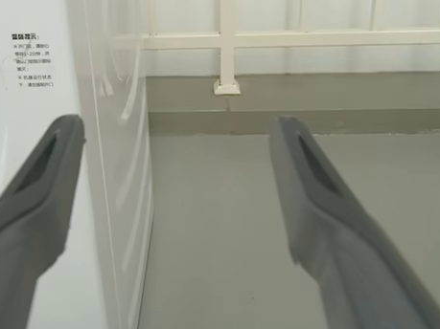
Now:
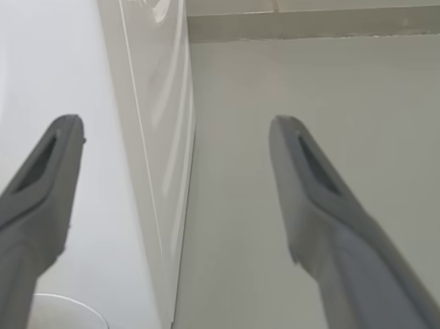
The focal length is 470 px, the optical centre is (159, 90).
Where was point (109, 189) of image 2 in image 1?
[79, 261]
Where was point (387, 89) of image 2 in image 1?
hidden
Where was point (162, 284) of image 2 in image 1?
out of view
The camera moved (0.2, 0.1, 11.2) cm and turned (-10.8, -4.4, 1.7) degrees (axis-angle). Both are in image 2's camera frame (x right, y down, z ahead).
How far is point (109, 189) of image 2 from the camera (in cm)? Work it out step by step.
Match in image 1: (79, 261)
Lens distortion: small
Without the rotation = (79, 261) rotated by (10.8, 4.4, -1.7) degrees = (122, 167)
Disparity in y = 167 - 189 = -22 px
Pixels from centre = 167 - 90 = 77 px
Depth = (focal length · move down - pixels from centre · move ahead) / disparity = (470 · 0.1 - 77 · 11.2) / (-22) = (47 - 862.4) / (-22) = -815.4 / (-22) = 37.1 cm
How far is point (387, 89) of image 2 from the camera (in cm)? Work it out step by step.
Match in image 1: hidden, so can't triangulate
Depth by eye ≈ 92.9 cm
